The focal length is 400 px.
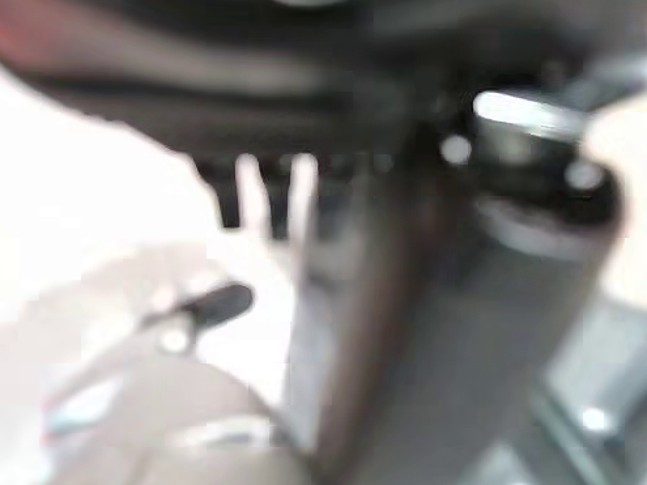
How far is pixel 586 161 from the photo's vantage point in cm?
5.5

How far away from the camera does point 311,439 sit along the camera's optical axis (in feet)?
0.32

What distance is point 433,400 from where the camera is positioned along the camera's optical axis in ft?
0.21

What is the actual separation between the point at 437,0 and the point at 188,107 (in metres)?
0.03

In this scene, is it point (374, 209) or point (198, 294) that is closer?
point (374, 209)

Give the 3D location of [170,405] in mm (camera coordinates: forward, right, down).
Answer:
(82, -33, 35)

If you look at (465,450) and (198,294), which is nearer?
(465,450)

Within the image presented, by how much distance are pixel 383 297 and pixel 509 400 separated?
0.03m

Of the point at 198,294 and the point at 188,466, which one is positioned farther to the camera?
the point at 198,294

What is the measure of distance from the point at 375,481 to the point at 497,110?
7.3 cm

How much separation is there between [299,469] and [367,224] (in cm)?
5.6

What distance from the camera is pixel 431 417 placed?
0.07 metres

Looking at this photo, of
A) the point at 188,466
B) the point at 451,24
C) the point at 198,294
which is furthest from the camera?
the point at 198,294

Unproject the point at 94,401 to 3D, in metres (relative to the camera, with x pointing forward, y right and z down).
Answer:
(0.085, -0.052, 0.036)

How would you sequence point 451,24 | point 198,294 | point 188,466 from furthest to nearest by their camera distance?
1. point 198,294
2. point 188,466
3. point 451,24

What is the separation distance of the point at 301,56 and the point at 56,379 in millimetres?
208

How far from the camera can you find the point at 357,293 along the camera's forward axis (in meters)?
0.07

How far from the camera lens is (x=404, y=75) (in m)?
0.05

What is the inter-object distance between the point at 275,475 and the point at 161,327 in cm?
5.9

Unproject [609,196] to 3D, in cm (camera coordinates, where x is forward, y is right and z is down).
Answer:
(5.4, 3.7, -0.6)

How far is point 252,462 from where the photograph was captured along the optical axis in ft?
0.24

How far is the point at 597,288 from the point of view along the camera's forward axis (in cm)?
5.3

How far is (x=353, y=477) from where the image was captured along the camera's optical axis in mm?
80
